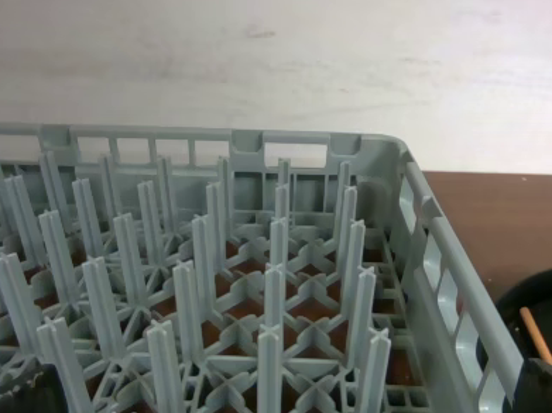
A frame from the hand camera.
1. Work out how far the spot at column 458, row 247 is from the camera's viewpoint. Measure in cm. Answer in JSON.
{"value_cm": 26.9}
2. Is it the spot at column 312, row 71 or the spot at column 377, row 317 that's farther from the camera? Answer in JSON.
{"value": "spot at column 312, row 71"}
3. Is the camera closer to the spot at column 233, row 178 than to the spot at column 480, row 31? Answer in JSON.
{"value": true}
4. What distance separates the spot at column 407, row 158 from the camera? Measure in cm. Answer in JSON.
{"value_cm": 39.5}
